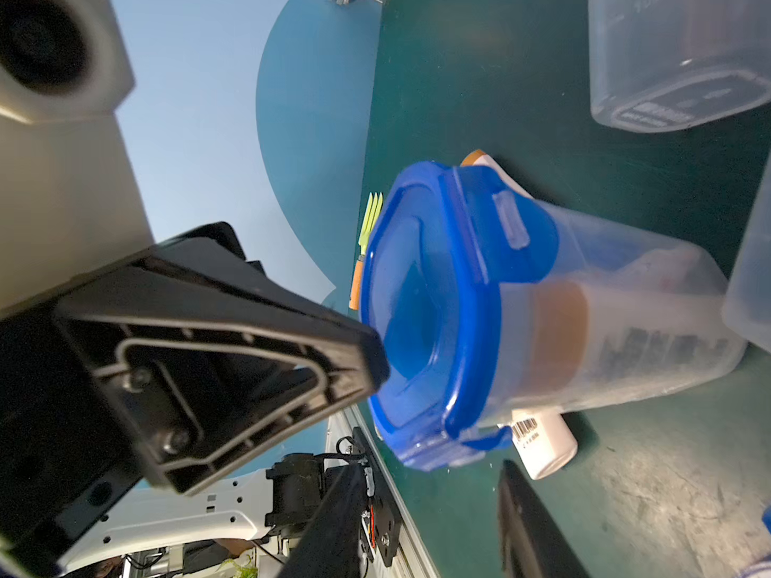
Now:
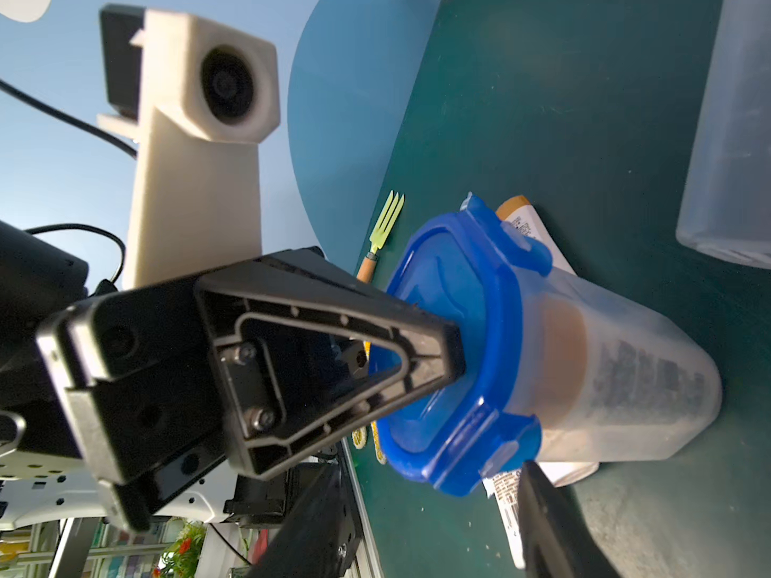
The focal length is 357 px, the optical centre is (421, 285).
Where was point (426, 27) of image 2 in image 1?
[373, 35]
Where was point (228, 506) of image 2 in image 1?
[269, 519]
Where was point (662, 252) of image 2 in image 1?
[602, 151]
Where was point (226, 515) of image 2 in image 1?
[267, 529]
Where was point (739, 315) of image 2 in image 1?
[673, 179]
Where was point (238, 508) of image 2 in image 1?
[279, 519]
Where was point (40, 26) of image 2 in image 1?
hidden
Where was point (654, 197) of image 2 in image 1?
[587, 106]
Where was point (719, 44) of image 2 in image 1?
out of view
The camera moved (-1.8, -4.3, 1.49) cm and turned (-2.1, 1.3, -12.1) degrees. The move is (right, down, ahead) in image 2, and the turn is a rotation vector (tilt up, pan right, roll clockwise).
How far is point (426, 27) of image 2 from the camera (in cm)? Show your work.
Match in image 1: (373, 35)
Lens distortion: small, but non-square pixels can throw off triangulation
Depth by eye: about 65.3 cm
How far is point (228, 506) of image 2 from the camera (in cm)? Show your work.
Match in image 1: (269, 519)
Lens distortion: small, but non-square pixels can throw off triangulation
Depth by eye: about 43.4 cm
